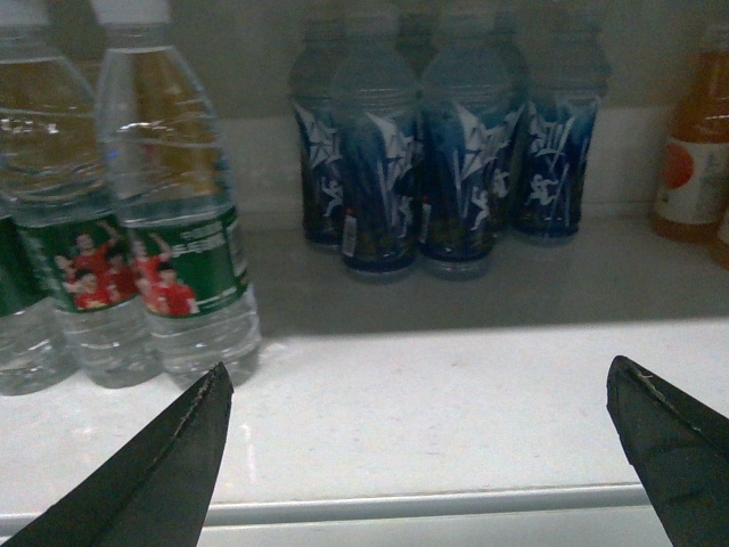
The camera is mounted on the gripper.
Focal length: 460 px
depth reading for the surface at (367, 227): 387 mm
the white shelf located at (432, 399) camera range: 283 mm
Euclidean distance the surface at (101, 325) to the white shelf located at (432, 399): 204 mm
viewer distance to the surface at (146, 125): 217 mm
